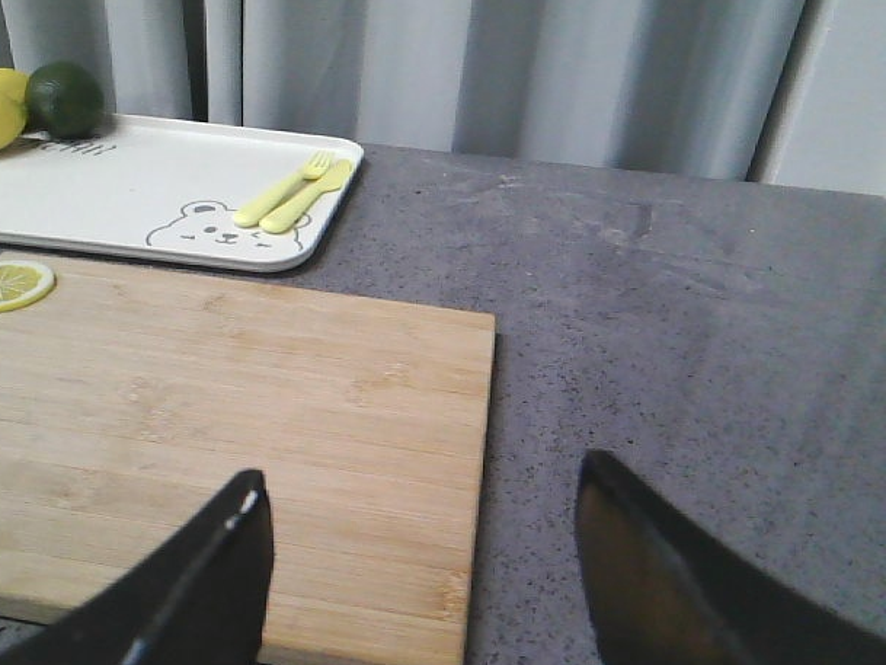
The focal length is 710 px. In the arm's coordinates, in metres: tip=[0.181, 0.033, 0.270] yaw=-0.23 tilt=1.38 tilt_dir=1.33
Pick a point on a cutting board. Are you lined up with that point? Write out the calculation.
Cutting board: pixel (115, 399)
Spot straight below the gripper: below the picture
Error right in the picture ≈ -0.148 m
Error up in the picture ≈ 0.199 m
Picture right, in the arm's axes = (cos(yaw), sin(yaw)) = (cos(-0.23), sin(-0.23)) = (0.974, -0.228)
Picture up, in the arm's axes = (-sin(yaw), cos(yaw)) = (0.228, 0.974)
Move = error right * picture right + error up * picture up = -0.148 * (0.974, -0.228) + 0.199 * (0.228, 0.974) = (-0.099, 0.228) m
Goal = tip + move = (0.181, 0.033) + (-0.099, 0.228) = (0.082, 0.261) m
Length of the move = sqrt((-0.099)^2 + 0.228^2) = 0.249 m
Lined up (within 0.02 m)? 0.249 >= 0.02, so no
